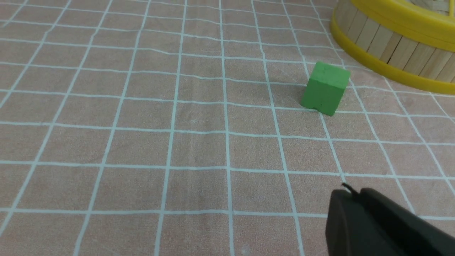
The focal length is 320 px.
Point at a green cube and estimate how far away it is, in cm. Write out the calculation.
Pixel: (325, 89)
Edges: (316, 110), (334, 66)
Size in pixels = sqrt((334 - 316)^2 + (110 - 66)^2) = 48 px
Actual size ≈ 4.7 cm
Depth = focal length * actual size / size in pixels = 320 * 4.7 / 48 = 31.3 cm
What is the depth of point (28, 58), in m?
0.32
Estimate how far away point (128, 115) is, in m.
0.29
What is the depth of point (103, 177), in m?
0.24
